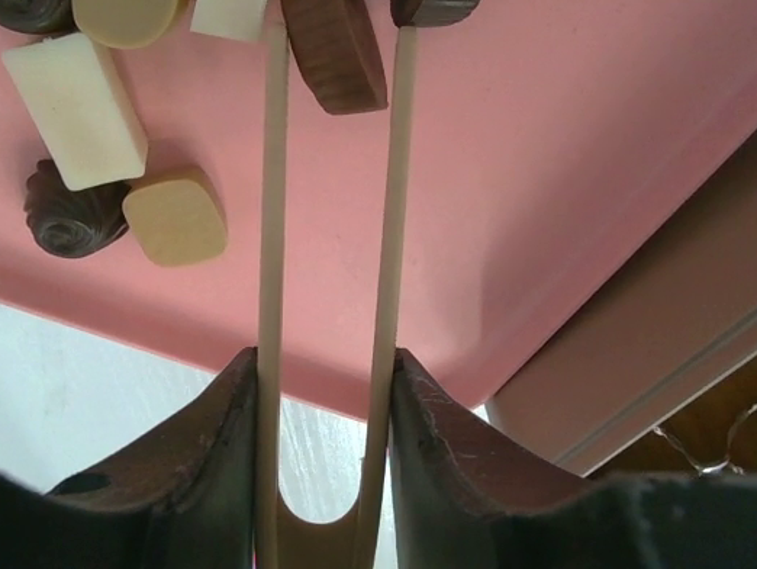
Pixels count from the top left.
Prompt: If the camera had to dodge the white block located at (61, 70), which way should it dodge, right or left?
Response: right

Prompt: Looking at a transparency of this image from the side where it reads correctly, is the pink tray located at (630, 52) to the right or left?
Response: right

Prompt: If every pixel's y were replaced by height minus y, which side would the white block located at (61, 70) land on, left or right?
Response: left

